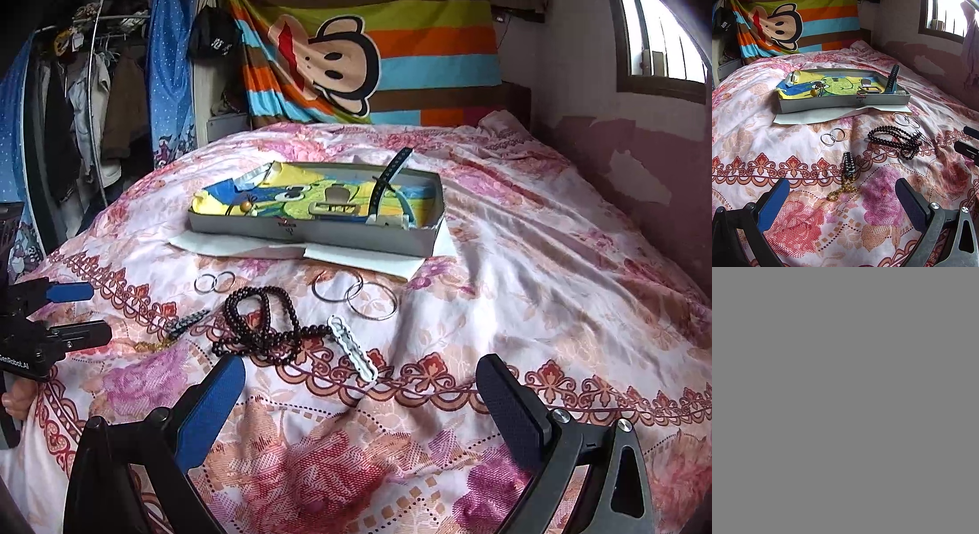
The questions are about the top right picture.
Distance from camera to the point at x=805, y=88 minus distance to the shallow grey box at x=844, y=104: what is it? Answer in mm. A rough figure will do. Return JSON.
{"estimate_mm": 76}
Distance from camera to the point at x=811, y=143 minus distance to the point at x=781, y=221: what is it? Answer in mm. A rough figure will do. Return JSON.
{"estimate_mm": 114}
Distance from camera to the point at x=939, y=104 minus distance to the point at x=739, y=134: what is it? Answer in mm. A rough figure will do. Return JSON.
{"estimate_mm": 255}
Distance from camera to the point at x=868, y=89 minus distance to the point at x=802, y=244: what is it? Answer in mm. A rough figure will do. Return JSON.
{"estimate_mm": 242}
